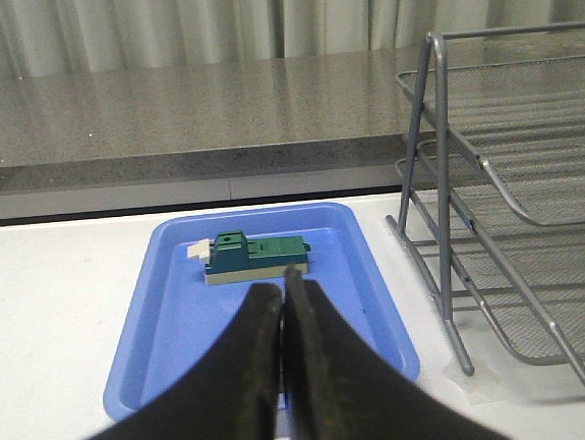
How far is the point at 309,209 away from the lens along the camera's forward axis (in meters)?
0.67

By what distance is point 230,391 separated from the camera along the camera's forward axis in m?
0.07

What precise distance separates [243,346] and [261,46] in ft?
4.11

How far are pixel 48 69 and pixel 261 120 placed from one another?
730 millimetres

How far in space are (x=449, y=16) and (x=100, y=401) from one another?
1.23 m

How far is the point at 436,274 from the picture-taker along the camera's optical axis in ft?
1.84

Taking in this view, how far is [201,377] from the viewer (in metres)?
0.08

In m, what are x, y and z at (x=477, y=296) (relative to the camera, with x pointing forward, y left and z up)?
(0.431, -0.156, -0.065)

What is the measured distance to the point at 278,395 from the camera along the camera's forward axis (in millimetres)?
101

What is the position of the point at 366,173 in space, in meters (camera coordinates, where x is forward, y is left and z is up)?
(0.753, -0.112, 0.070)

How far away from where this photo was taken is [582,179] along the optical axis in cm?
41.3

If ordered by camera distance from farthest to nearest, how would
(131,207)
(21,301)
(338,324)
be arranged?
(131,207)
(21,301)
(338,324)

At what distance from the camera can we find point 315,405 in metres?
0.07

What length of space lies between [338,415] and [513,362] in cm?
45.2

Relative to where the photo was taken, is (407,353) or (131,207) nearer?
(407,353)

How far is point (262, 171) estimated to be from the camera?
0.74 meters

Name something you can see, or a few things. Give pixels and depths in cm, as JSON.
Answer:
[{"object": "blue tray", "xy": [169, 354], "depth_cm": 48.9}, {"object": "green block", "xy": [254, 257], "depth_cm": 57.7}]

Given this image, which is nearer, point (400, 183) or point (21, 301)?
point (21, 301)
